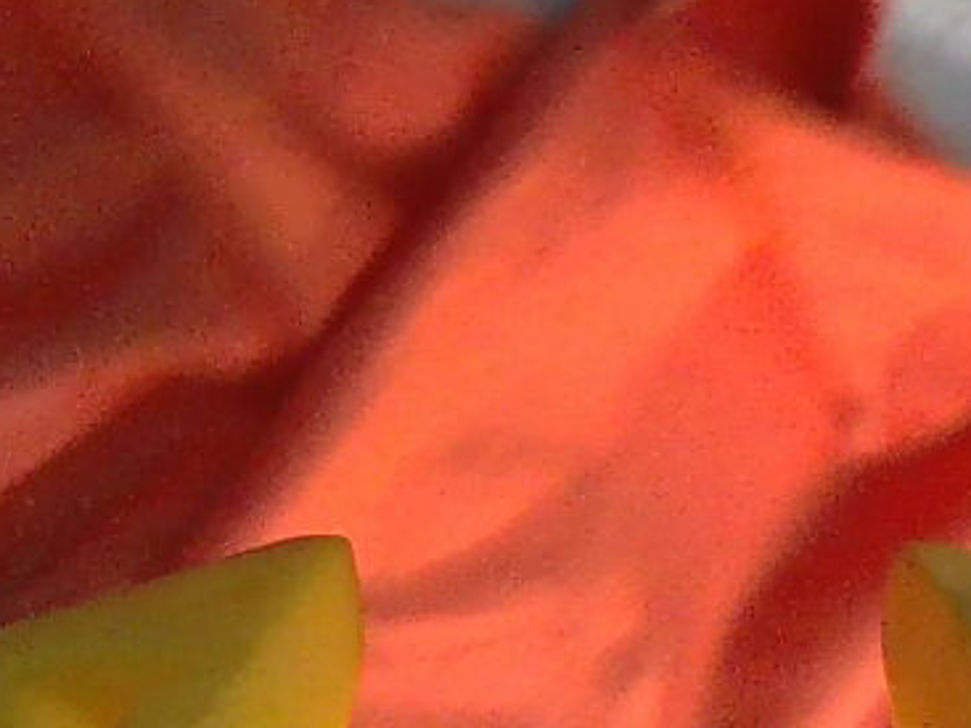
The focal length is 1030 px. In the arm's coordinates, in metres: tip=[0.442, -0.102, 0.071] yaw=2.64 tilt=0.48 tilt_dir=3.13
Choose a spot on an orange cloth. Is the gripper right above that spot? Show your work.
Orange cloth: at (191, 239)
Going straight down, the gripper lands at: (476, 403)
Gap right in the image: about -0.032 m
Gap up in the image: about 0.026 m
Image right, in the arm's axes = (cos(yaw), sin(yaw)) = (cos(2.64), sin(2.64)) = (-0.877, 0.481)
Image up, in the arm's axes = (-sin(yaw), cos(yaw)) = (-0.481, -0.877)
Move = gap right * image right + gap up * image up = -0.032 * (-0.877, 0.481) + 0.026 * (-0.481, -0.877) = (0.016, -0.038) m
New position = tip + move = (0.442, -0.102) + (0.016, -0.038) = (0.458, -0.140) m
Distance to move = sqrt(0.016^2 + (-0.038)^2) = 0.041 m
Lined up (within 0.02 m)? 0.041 >= 0.02, so no
